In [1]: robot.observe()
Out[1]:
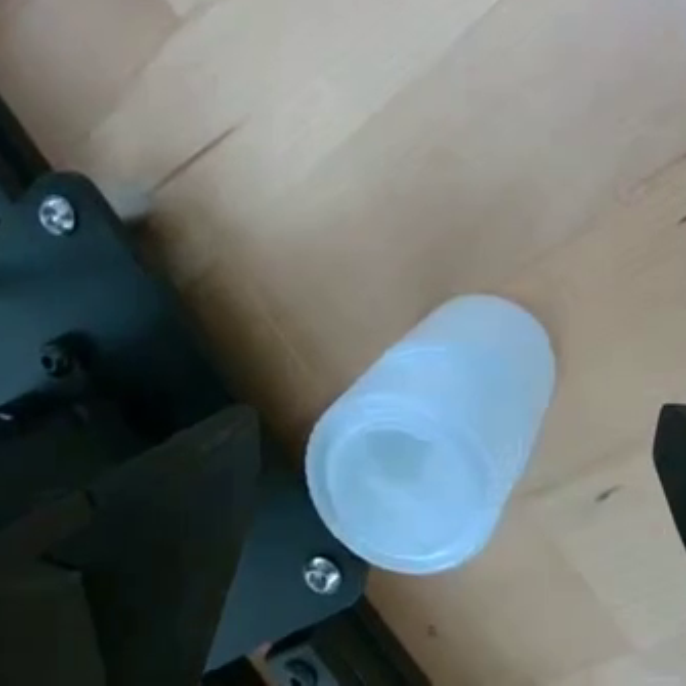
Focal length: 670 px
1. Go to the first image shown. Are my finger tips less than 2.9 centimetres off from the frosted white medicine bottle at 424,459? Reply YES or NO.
YES.
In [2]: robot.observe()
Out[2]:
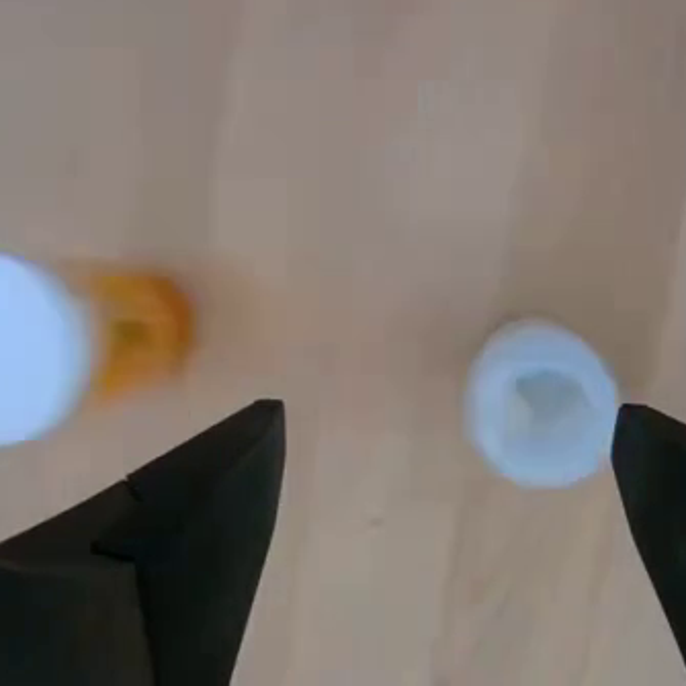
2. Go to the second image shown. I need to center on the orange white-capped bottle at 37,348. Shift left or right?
Left.
